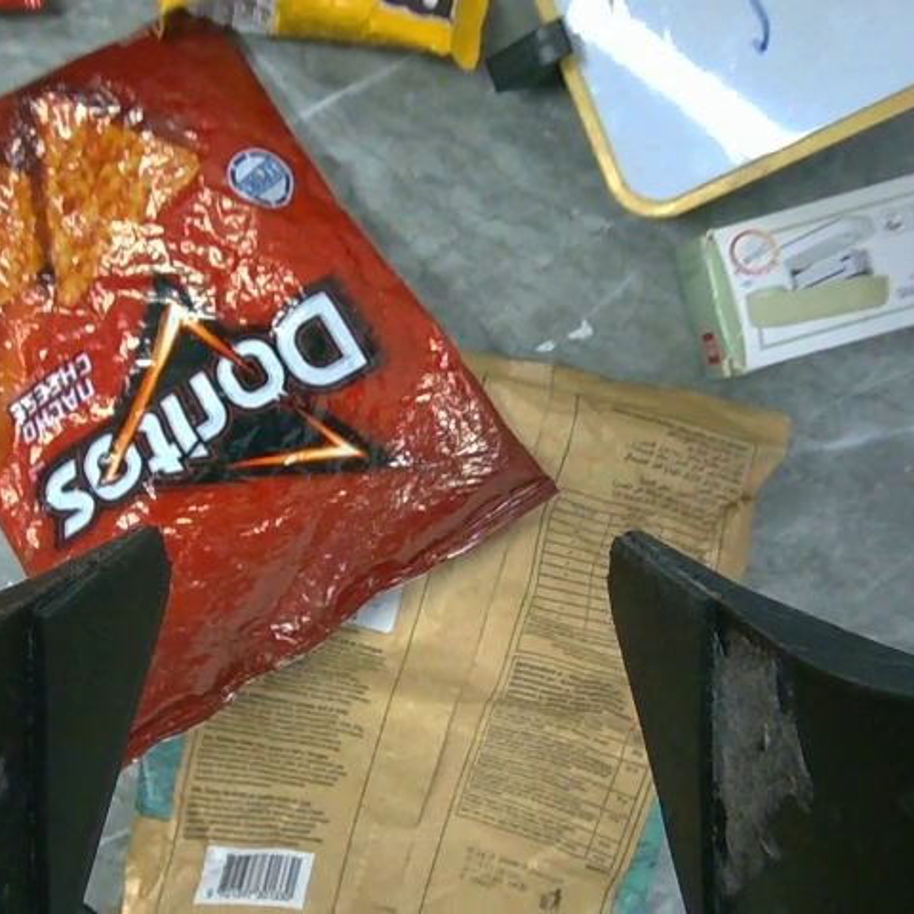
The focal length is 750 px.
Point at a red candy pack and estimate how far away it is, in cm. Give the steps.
Pixel: (183, 351)
Edge pixels: (6, 98), (342, 620)
Span in pixels = sqrt((342 - 6)^2 + (620 - 98)^2) = 621 px
Physical span: about 21.7 cm
Distance from the camera = focal length * physical span / span in pixels = 750 * 21.7 / 621 = 26.2 cm
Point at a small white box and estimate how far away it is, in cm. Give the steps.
Pixel: (903, 252)
Edge pixels: (829, 199), (867, 335)
Span in pixels = sqrt((867 - 829)^2 + (335 - 199)^2) = 141 px
Physical span: about 5.1 cm
Distance from the camera = focal length * physical span / span in pixels = 750 * 5.1 / 141 = 27.1 cm
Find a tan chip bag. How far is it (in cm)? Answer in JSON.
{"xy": [446, 762], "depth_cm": 30.1}
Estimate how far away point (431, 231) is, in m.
0.301
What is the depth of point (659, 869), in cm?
30.3
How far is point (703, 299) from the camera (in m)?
0.284
